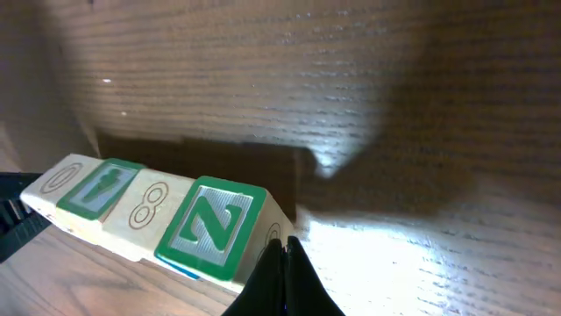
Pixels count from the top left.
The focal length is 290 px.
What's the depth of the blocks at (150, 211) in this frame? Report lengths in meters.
Estimated at 0.101 meters.
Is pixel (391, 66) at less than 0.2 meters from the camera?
yes
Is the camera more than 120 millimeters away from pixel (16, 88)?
yes
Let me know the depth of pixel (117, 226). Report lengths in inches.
4.0 inches.
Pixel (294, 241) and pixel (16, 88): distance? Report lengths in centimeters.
The distance is about 20.6 centimeters.
